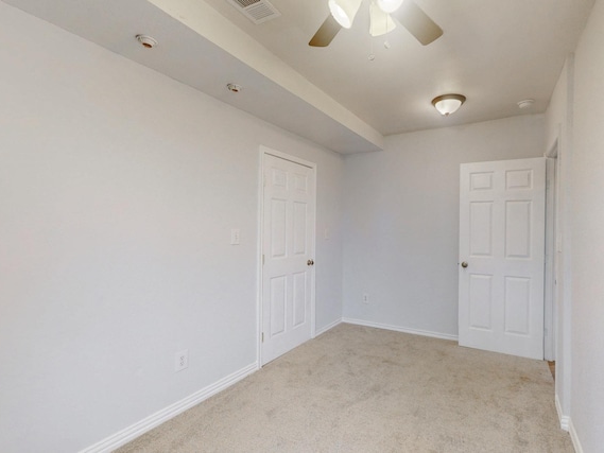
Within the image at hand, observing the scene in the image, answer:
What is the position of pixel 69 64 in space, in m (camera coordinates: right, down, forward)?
(-1.22, -0.85, 1.72)

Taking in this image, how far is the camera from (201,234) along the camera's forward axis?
247 cm

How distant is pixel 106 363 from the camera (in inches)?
74.1

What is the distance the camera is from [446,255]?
3883 millimetres

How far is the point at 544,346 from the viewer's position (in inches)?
129

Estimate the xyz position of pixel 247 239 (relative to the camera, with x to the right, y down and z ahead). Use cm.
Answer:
(-48, 11, 292)

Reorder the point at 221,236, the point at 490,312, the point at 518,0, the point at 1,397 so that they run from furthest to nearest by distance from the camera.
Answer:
the point at 490,312 > the point at 221,236 > the point at 518,0 > the point at 1,397

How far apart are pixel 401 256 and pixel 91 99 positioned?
11.5ft

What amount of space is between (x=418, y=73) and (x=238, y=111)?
1.48 meters

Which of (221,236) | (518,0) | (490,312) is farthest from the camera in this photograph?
(490,312)

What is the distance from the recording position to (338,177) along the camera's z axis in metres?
4.43

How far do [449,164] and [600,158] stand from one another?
7.65 feet

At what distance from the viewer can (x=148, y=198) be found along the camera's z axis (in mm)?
2108

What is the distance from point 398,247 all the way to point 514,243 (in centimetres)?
123

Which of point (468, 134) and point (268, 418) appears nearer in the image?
point (268, 418)

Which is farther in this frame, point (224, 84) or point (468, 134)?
point (468, 134)

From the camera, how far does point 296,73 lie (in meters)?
2.55

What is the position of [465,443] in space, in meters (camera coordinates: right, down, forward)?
(0.97, 1.29, 1.98)

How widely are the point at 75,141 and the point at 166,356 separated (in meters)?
1.44

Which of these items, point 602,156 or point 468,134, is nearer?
point 602,156

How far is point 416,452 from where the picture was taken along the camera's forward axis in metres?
1.90

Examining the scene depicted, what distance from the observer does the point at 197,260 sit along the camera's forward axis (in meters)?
2.44

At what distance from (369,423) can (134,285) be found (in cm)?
175
